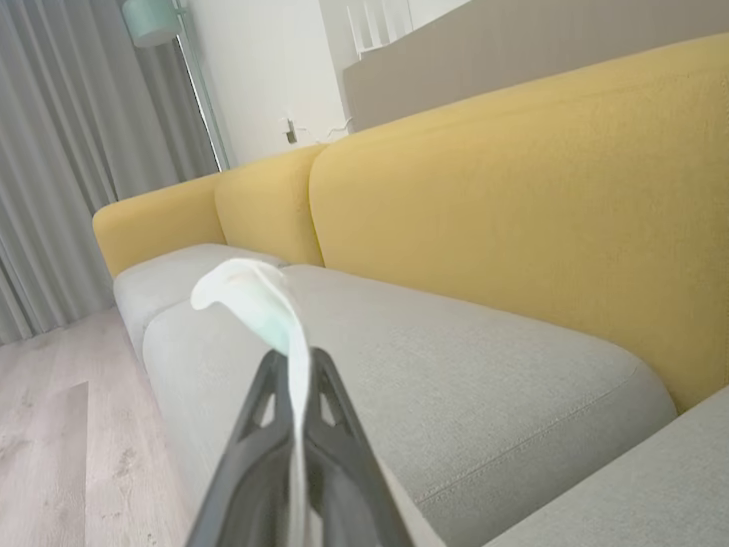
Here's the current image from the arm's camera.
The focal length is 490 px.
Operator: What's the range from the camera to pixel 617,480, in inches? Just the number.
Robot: 16.4
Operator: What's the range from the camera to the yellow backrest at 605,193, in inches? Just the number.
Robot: 26.9
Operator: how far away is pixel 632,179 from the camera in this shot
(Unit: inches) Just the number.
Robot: 25.7
